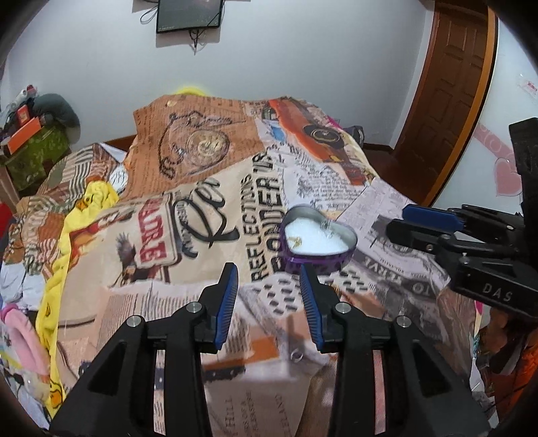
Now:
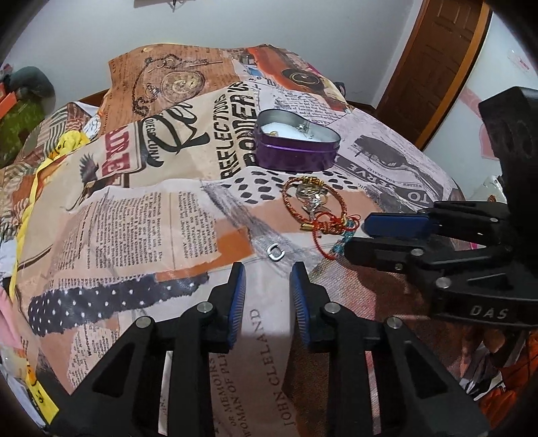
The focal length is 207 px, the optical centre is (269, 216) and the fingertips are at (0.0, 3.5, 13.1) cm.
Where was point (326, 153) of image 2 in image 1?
[344, 254]
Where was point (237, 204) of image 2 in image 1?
[267, 315]
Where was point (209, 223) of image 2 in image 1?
[244, 326]
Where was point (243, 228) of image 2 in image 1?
[272, 336]
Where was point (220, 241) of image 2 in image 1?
[253, 343]
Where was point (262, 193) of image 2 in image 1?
[287, 304]
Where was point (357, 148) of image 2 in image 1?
[373, 235]
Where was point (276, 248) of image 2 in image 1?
[296, 353]
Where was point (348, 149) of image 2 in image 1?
[364, 239]
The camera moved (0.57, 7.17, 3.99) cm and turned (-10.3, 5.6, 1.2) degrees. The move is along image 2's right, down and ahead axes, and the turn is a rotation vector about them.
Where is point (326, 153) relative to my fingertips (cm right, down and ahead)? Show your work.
Match in image 1: (344, 254)
Lens distortion: too large to triangulate
Depth by eye: about 20.2 cm
Right of the camera: about 5.9 cm
Down from the camera: about -6.5 cm
Offset = (right, down, depth) - fingertips = (5.9, -6.5, 20.2) - (0.0, 3.5, 13.1) = (5.9, -10.0, 7.1) cm
Between the fingers? no
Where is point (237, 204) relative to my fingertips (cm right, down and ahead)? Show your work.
Match in image 1: (267, 315)
Lens distortion: too large to triangulate
Depth by eye: about 16.1 cm
Right of the camera = (x - centre x) * depth / focal length = (237 - 269) * 16.1 / 207 = -2.5 cm
Down from the camera = (y - centre y) * depth / focal length = (204 - 216) * 16.1 / 207 = -0.9 cm
Offset = (right, down, depth) - fingertips = (-2.5, -0.9, 16.1) - (0.0, 3.5, 13.1) = (-2.5, -4.4, 3.0) cm
Between the fingers? no
